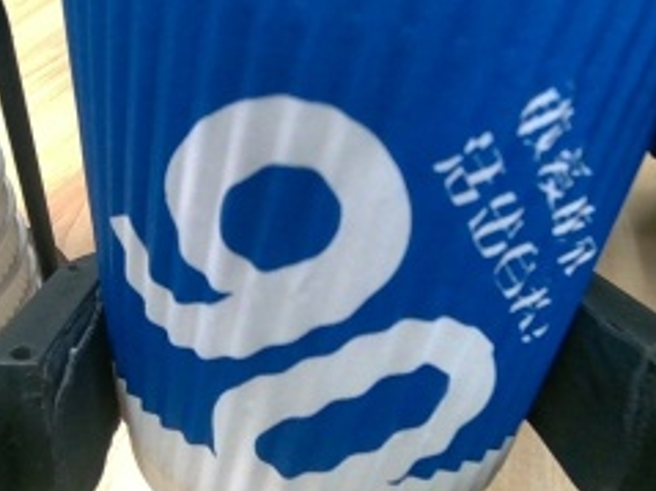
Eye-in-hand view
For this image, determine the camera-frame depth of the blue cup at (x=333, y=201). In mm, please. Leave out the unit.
53

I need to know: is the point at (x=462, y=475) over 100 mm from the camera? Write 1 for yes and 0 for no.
0

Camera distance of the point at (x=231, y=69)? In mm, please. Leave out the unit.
48

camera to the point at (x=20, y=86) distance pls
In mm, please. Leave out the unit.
148

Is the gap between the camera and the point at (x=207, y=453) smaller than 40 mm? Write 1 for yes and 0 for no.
0

